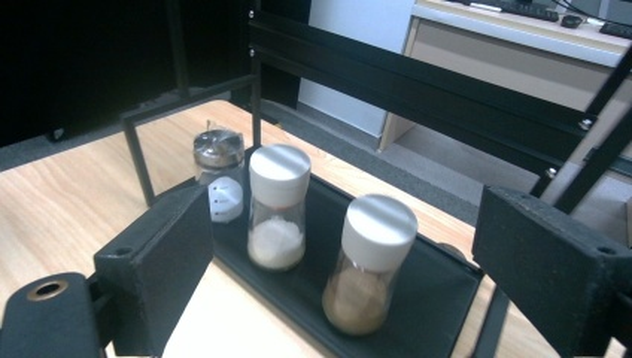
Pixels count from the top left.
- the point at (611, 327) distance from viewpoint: 63 millimetres
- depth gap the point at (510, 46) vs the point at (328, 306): 926 millimetres
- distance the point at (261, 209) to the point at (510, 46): 1345 millimetres
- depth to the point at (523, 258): 80 millimetres
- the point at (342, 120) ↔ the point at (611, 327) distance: 1934 millimetres
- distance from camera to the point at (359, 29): 1619 millimetres
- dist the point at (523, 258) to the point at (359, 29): 1729 millimetres
